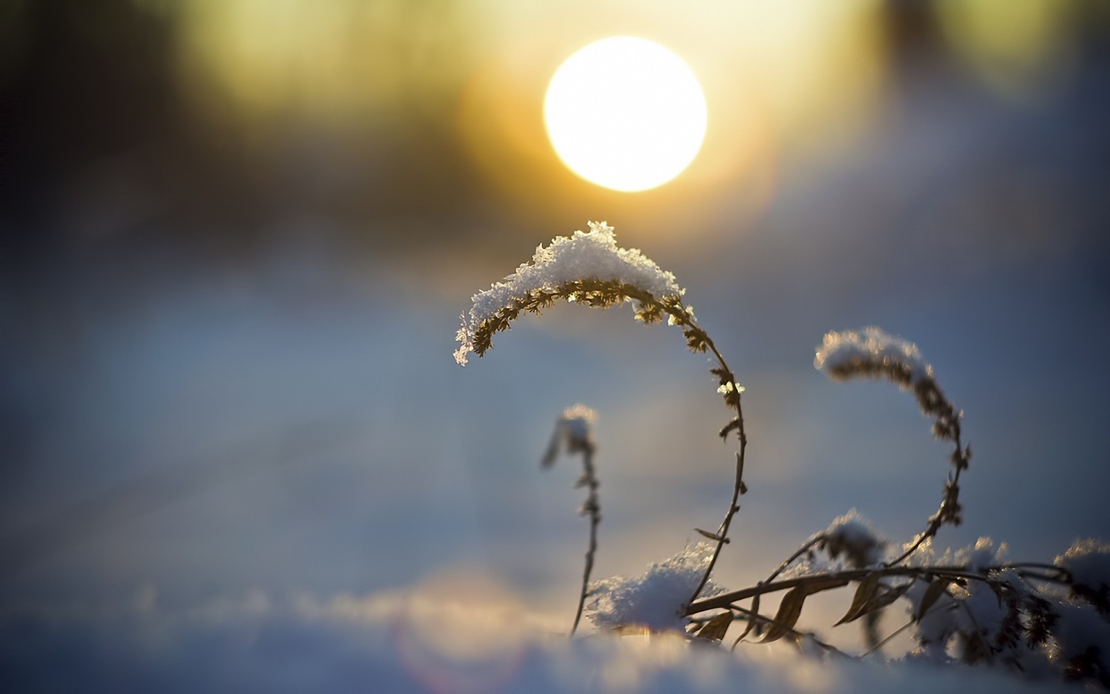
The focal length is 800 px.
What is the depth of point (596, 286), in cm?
20.7
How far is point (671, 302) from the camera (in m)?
0.20
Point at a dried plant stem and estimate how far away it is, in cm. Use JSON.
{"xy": [863, 574], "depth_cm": 20.8}
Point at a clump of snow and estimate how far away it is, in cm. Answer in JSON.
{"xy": [564, 271], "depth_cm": 20.5}
